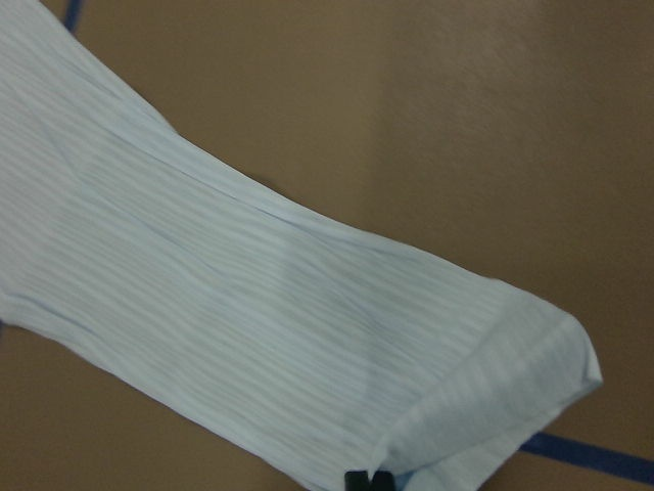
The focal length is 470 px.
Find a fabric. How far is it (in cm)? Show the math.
Position in the image: (323, 343)
Opposite edges: (173, 408), (293, 202)
Apparent size = sqrt((293 - 173)^2 + (408 - 202)^2) = 238 px
True size ≈ 11.7 cm
Distance = focal length * true size / apparent size = 470 * 11.7 / 238 = 23.1 cm
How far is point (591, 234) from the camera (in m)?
0.208
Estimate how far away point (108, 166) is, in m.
0.255
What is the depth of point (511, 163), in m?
0.218
